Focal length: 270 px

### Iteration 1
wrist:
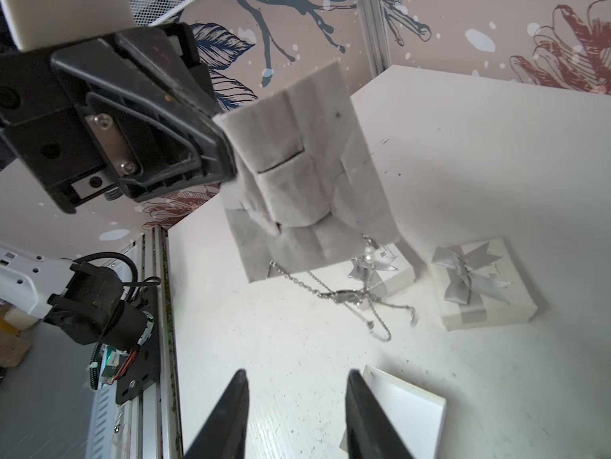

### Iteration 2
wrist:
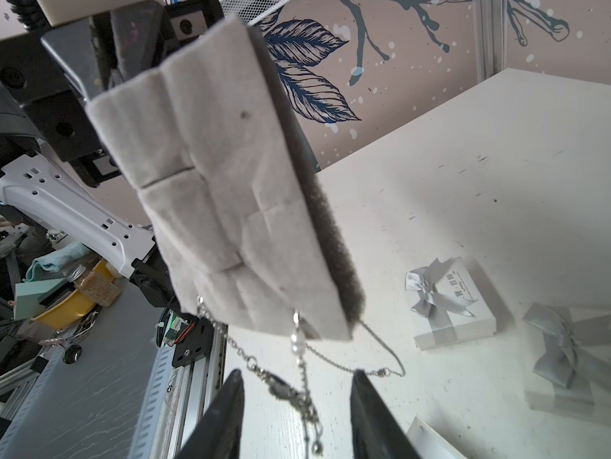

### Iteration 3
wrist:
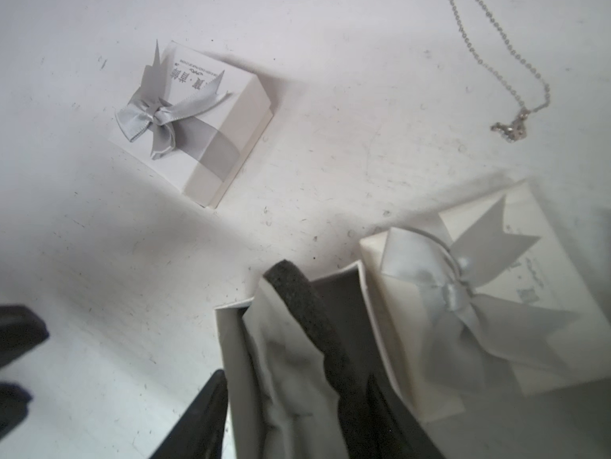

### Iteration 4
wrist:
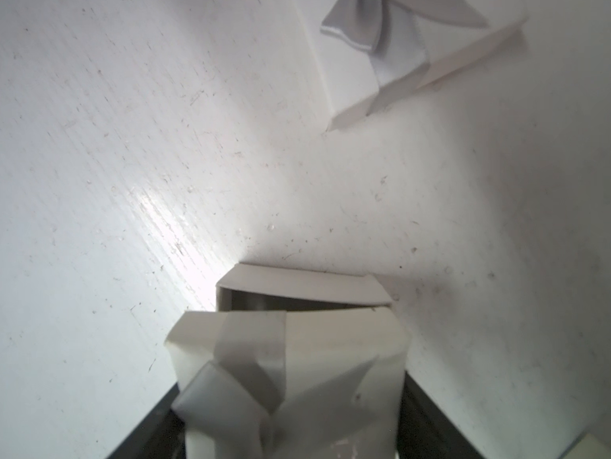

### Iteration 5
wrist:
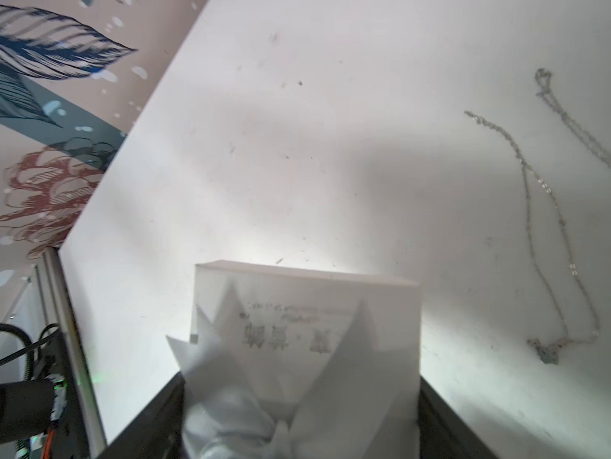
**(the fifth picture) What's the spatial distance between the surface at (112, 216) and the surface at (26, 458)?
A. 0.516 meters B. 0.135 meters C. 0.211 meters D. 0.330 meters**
D.

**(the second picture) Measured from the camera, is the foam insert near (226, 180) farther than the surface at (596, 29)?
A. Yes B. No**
B.

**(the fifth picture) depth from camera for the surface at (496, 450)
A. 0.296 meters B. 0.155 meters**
B.

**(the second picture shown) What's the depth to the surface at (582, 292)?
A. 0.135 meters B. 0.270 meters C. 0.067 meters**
B.

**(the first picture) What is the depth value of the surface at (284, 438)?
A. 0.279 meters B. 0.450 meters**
A.

